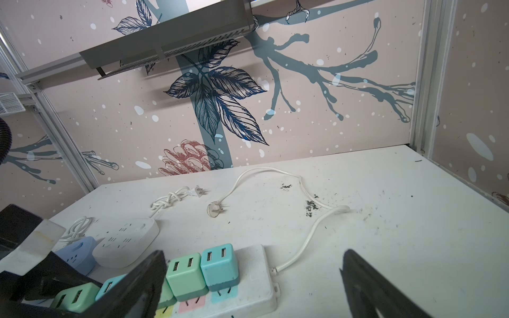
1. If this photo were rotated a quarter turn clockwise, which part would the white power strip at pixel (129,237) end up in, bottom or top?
top
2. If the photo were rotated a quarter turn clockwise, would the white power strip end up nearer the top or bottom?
top
